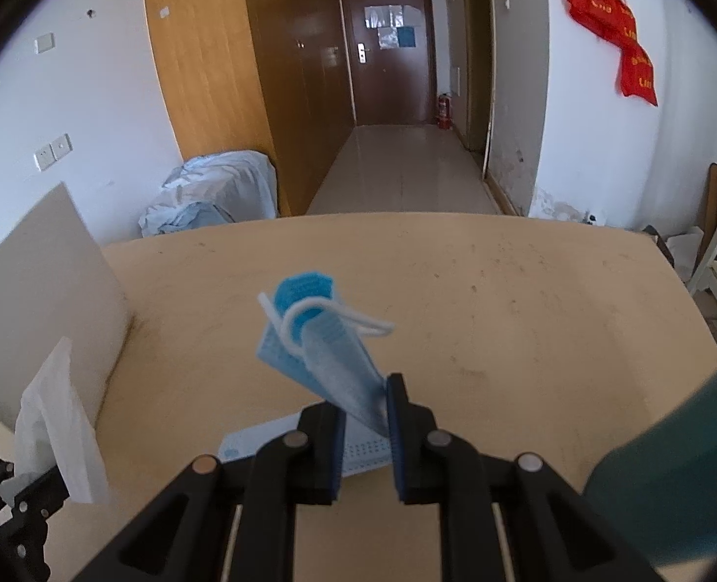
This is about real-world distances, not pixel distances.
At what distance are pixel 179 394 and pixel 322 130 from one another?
2.36 meters

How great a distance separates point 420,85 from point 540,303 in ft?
12.27

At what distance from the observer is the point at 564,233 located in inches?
10.62

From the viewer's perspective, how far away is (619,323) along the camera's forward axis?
18.0 cm

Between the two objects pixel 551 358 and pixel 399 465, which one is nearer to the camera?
pixel 399 465

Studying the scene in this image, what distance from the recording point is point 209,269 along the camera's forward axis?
287 mm

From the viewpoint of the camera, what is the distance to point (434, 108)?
3.12m

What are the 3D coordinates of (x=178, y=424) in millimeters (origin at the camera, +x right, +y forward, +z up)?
(-126, 166, -91)

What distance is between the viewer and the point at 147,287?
283mm

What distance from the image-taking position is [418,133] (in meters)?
3.01

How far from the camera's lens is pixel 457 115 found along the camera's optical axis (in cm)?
269.0

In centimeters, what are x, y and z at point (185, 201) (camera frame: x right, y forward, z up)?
(-71.9, 106.5, 37.6)

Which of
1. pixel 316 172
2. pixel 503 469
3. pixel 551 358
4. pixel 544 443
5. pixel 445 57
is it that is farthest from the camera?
pixel 445 57

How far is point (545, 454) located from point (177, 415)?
238mm

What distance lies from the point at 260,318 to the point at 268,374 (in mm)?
54

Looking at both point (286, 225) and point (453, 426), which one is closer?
point (453, 426)

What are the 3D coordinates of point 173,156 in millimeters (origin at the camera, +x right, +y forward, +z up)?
(-1022, 1310, 750)

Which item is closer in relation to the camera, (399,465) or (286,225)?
(399,465)

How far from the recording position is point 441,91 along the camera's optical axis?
2948mm

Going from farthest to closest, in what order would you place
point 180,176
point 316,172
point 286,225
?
point 316,172, point 180,176, point 286,225

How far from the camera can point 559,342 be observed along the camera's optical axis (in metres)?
0.18

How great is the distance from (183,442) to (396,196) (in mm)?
1951

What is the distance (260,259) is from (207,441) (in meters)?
0.18
